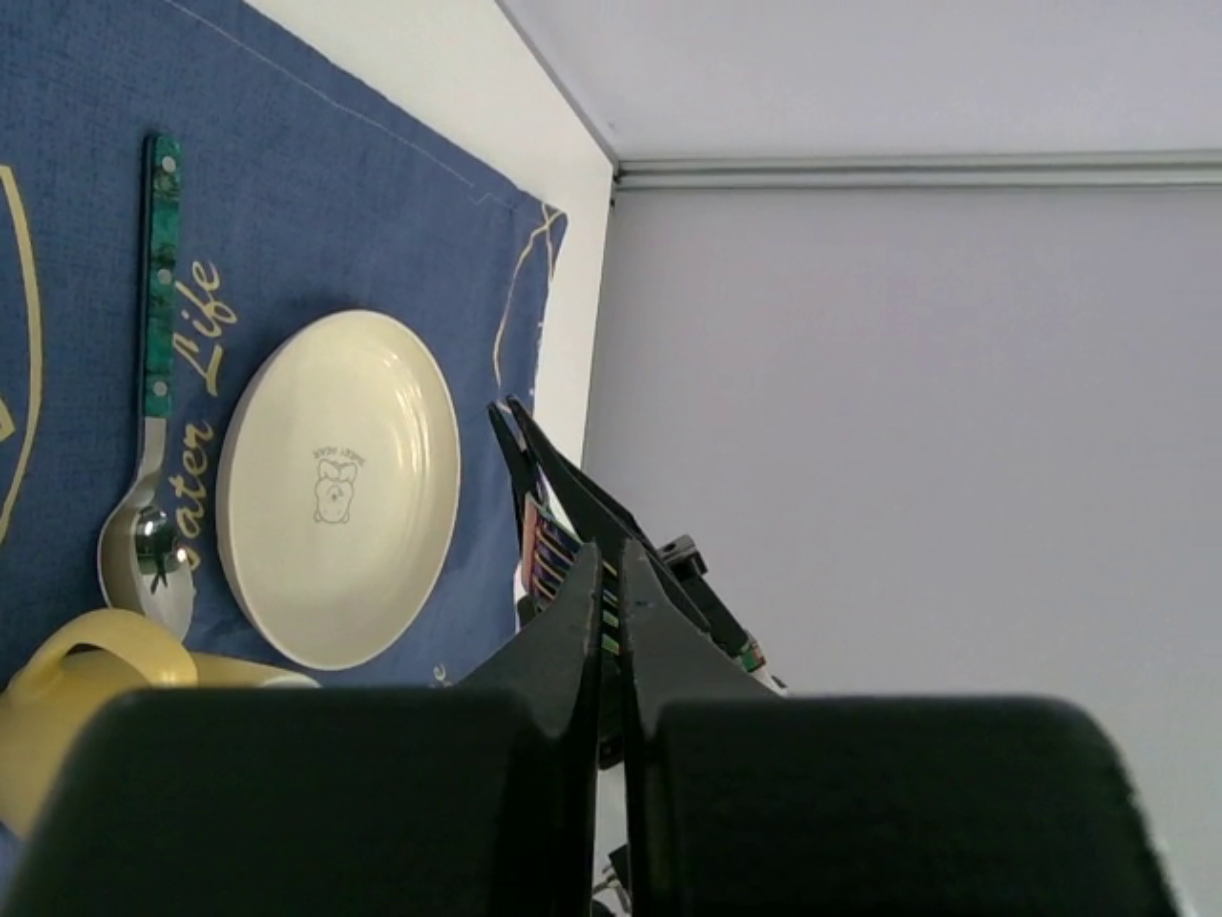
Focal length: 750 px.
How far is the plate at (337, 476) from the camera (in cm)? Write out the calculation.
Physical size ~ 19.1 cm
Edge pixels: (338, 314), (338, 667)
Size in the image = 667 - 314 = 353 px
Distance from the camera = focal length * physical size / size in the image = 750 * 19.1 / 353 = 40.6 cm
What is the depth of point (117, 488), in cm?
29.9
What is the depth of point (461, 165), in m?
0.512
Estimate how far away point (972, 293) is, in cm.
82.4
